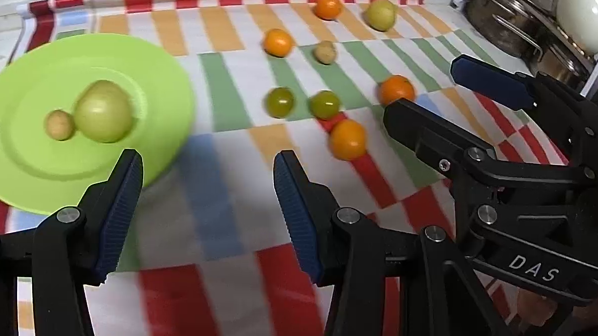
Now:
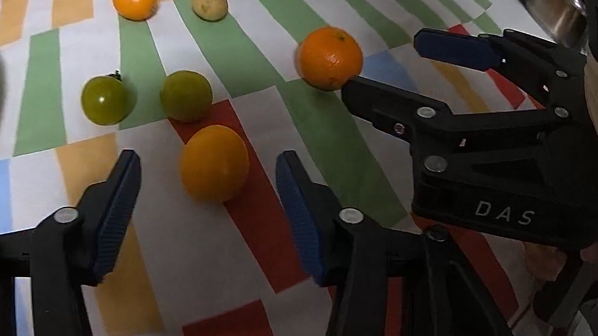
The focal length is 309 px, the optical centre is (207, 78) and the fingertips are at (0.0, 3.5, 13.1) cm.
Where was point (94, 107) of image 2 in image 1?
[275, 106]
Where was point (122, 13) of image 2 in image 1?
[268, 50]
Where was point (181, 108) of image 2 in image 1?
[327, 110]
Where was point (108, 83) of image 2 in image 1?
[287, 92]
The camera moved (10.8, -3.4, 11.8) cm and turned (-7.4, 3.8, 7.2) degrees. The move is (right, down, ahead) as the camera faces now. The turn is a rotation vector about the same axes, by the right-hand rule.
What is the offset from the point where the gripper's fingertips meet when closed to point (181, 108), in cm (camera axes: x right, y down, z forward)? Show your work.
Match in image 1: (327, 110)
Lens distortion: too large to triangulate
Depth ≈ 16.3 cm
Right of the camera = (x - centre x) * depth / focal length = (181 - 207) * 16.3 / 309 = -1.4 cm
Down from the camera = (y - centre y) * depth / focal length = (108 - 78) * 16.3 / 309 = 1.6 cm
Offset = (right, down, depth) - fingertips = (-1.4, 1.6, 16.3) - (0.0, 3.5, 13.1) = (-1.4, -1.9, 3.2) cm
Between the fingers? no
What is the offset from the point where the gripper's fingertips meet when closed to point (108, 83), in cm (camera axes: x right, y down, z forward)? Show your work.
Match in image 1: (287, 92)
Lens distortion: small
Without the rotation = (287, 92) rotated by (7.4, -3.8, -7.2) degrees = (264, 43)
Shift in x = 264 - 108 = 156 px
Pixels from centre = 264 - 207 = 57 px
Depth = (focal length * move right - pixels from centre * move ahead) / shift = (309 * 10.8 - 57 * 11.8) / 156 = (3337.2 - 672.6) / 156 = 2664.6 / 156 = 17.1 cm
Right of the camera ≈ -5.7 cm
Down from the camera ≈ 0.3 cm
Offset = (right, down, depth) - fingertips = (-5.7, 0.3, 17.1) - (0.0, 3.5, 13.1) = (-5.7, -3.2, 4.0) cm
Between the fingers? no
